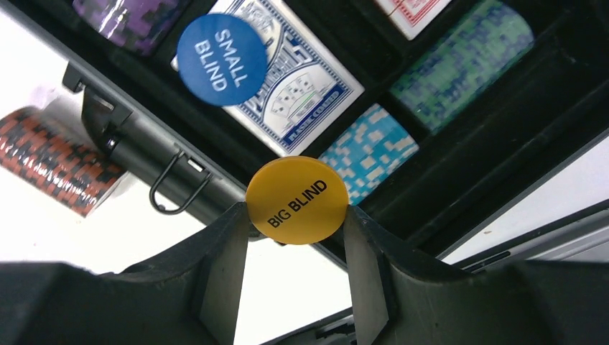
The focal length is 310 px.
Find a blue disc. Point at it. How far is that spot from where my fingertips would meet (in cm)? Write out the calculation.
Where the fingertips would meet: at (295, 210), depth ≈ 14.9 cm
Blue disc: at (220, 47), depth ≈ 16.6 cm
Ahead = object depth - fingertip depth = 16.6 - 14.9 = 1.7 cm
Right of the fingertips ≈ -4.1 cm
Down from the fingertips ≈ -8.5 cm
Total distance = sqrt(ahead^2 + right^2 + down^2) = sqrt(1.7^2 + (-4.1)^2 + (-8.5)^2) = 9.6 cm
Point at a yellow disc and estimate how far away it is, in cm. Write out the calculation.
Position in the image: (296, 197)
Opposite edges: (245, 200), (347, 200)
Span in the image = 347 - 245 = 102 px
Physical span ≈ 4.7 cm
Distance from the camera = focal length * physical span / span in the image = 310 * 4.7 / 102 = 14.3 cm
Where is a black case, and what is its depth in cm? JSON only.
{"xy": [531, 123], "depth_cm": 19.7}
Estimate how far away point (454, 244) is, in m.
0.204
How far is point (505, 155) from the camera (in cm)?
19.9
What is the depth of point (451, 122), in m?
0.211
